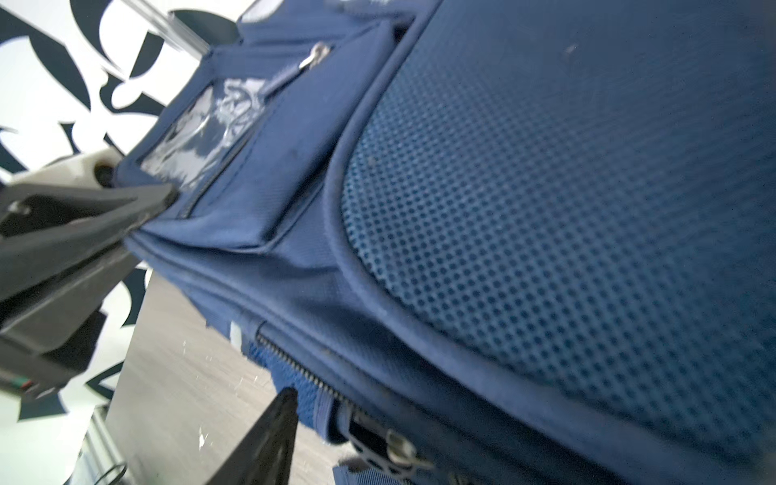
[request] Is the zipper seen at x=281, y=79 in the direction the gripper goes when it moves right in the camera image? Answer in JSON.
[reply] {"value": "no"}
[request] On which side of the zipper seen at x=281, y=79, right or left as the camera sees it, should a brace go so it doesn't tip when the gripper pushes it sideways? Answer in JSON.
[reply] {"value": "left"}
